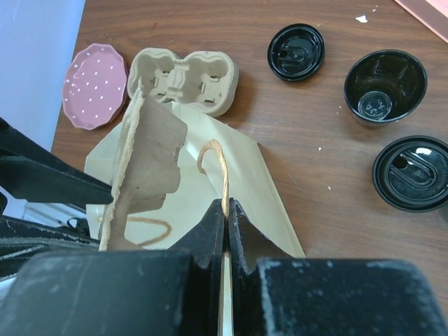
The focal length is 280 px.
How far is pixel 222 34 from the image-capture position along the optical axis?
52.6 cm

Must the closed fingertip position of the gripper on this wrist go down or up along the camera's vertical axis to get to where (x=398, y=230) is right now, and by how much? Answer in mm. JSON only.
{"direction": "down", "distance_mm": 68}

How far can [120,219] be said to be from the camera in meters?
0.172

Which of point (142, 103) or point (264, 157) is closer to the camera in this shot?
point (142, 103)

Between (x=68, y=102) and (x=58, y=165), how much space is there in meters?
0.583

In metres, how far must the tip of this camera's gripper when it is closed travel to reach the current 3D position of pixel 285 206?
0.331

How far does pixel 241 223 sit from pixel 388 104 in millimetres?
397

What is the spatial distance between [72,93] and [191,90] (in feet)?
1.172

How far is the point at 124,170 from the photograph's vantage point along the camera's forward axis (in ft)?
0.556

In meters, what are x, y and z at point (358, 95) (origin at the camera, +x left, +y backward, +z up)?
(-0.188, -0.401, 0.113)

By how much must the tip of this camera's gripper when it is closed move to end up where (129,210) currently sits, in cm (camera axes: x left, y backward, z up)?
(6.4, -3.1, -0.7)

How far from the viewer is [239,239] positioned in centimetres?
9.1

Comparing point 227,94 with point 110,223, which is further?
point 227,94

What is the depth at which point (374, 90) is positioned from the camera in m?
0.411

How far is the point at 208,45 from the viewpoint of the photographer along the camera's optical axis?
1.759ft

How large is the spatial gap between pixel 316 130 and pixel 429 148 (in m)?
0.173

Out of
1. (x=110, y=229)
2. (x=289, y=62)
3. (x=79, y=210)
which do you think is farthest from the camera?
(x=79, y=210)

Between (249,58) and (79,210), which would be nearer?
(249,58)

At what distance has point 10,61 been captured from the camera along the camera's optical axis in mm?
593

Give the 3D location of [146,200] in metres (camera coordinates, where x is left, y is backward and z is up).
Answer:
(0.061, -0.200, -0.020)

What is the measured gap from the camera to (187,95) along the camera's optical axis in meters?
0.476

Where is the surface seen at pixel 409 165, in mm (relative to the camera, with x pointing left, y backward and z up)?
(-205, -311, 8)

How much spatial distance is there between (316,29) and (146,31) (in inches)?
14.64

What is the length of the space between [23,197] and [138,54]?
0.392 metres

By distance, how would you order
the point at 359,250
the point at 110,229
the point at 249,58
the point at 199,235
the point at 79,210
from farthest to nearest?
the point at 79,210
the point at 249,58
the point at 359,250
the point at 110,229
the point at 199,235

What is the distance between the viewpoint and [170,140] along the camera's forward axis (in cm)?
20.8

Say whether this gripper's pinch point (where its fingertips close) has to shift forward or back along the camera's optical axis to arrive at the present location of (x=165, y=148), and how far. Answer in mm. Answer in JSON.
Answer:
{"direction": "forward", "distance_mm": 55}
